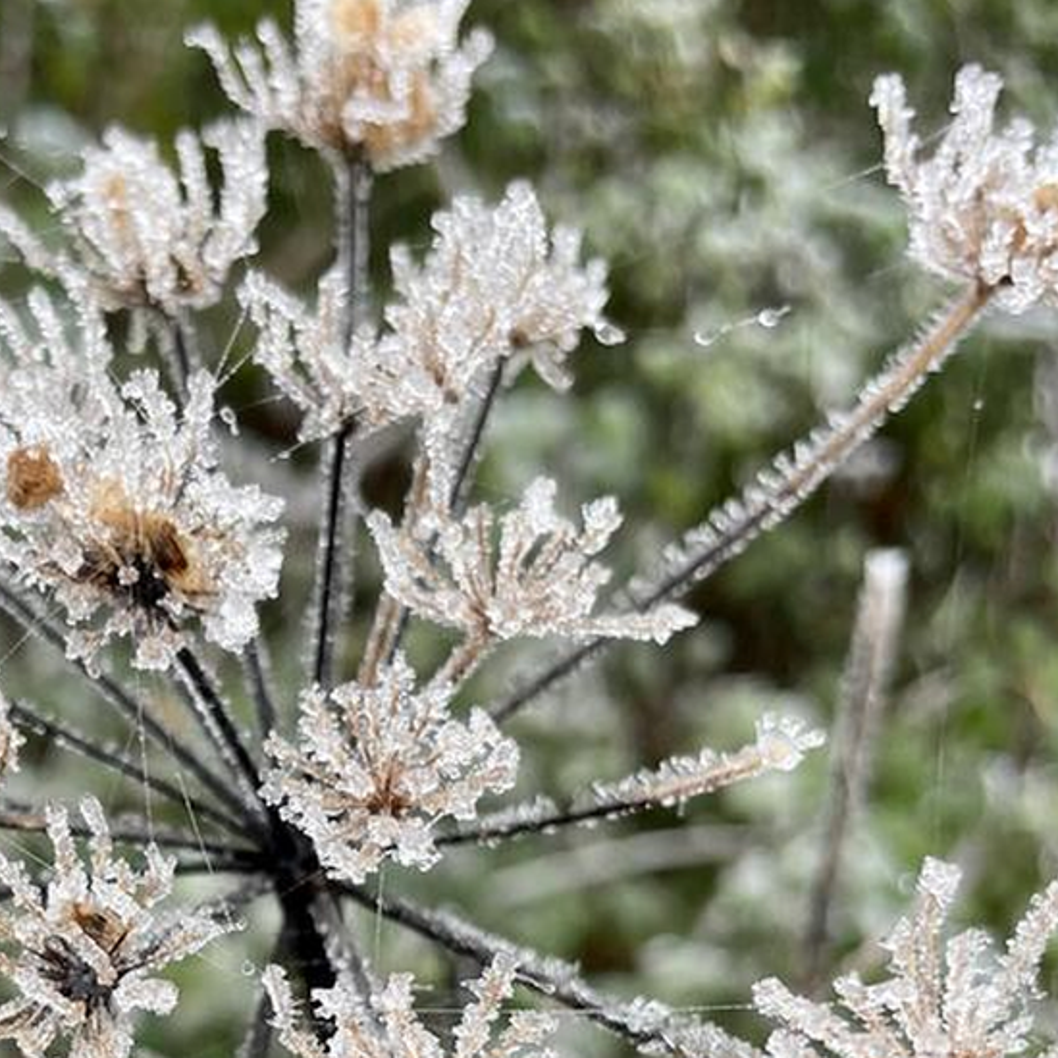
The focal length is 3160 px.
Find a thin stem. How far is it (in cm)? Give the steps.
Pixel: (336, 448)
Edge pixels: (324, 683), (355, 158)
Apparent size = √((355 - 324)² + (683 - 158)²) = 526 px
Real size ≈ 2.7 cm
Depth = focal length · real size / apparent size = 3160 · 2.7 / 526 = 16.2 cm
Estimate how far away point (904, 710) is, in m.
0.262
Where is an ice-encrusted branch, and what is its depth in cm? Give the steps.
Pixel: (854, 731)
Edge pixels: (808, 978), (893, 550)
Apparent size = √((893 - 808)² + (978 - 550)²) = 436 px
Real size ≈ 2.7 cm
Depth = focal length · real size / apparent size = 3160 · 2.7 / 436 = 19.6 cm
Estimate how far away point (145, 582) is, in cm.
14.2
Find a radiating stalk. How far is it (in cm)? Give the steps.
Pixel: (779, 482)
Edge pixels: (498, 717), (991, 297)
Apparent size = √((991 - 498)² + (717 - 297)²) = 648 px
Real size ≈ 3.1 cm
Depth = focal length · real size / apparent size = 3160 · 3.1 / 648 = 15.1 cm
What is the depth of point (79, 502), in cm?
13.9
